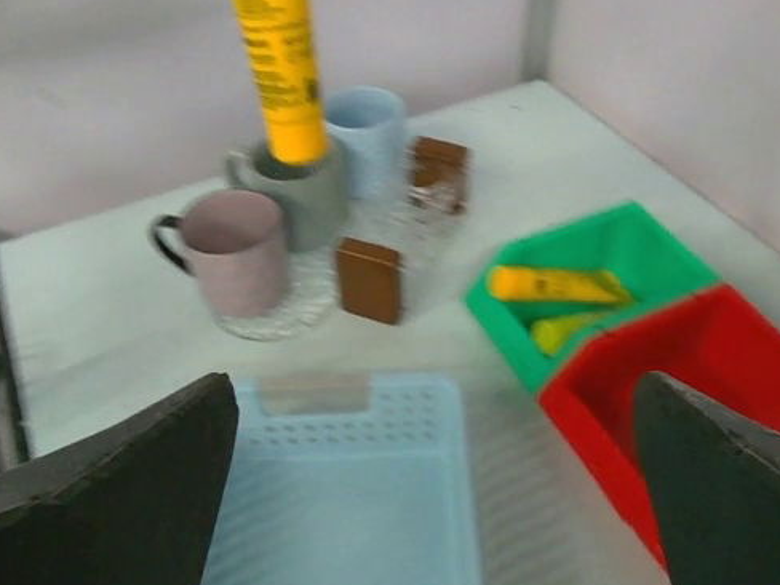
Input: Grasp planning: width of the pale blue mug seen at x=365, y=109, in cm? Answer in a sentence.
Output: To grasp the pale blue mug seen at x=365, y=109, the gripper must open about 7.4 cm.
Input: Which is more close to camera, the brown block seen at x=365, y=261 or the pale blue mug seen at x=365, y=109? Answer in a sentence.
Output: For the brown block seen at x=365, y=261 versus the pale blue mug seen at x=365, y=109, closer to the camera is the brown block.
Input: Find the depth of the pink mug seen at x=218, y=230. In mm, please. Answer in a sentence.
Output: The pink mug seen at x=218, y=230 lies at roughly 633 mm from the camera.
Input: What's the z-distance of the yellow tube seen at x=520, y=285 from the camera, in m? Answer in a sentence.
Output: The distance from the camera to the yellow tube seen at x=520, y=285 is 0.586 m.
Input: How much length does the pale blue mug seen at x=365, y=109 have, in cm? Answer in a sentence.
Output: The longest measurement of the pale blue mug seen at x=365, y=109 is around 12.6 cm.
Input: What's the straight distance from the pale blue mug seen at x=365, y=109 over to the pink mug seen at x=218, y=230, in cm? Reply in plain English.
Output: Straight-line distance, the pale blue mug seen at x=365, y=109 to the pink mug seen at x=218, y=230: 23.7 cm.
